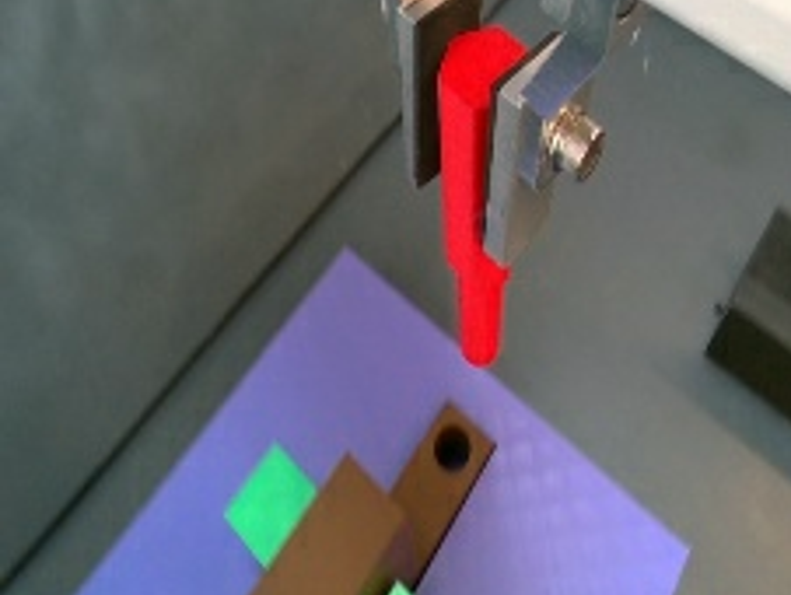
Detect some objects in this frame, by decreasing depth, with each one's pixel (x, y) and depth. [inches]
- brown wooden block: [435, 484], 10.8 in
- green block: [267, 509], 8.9 in

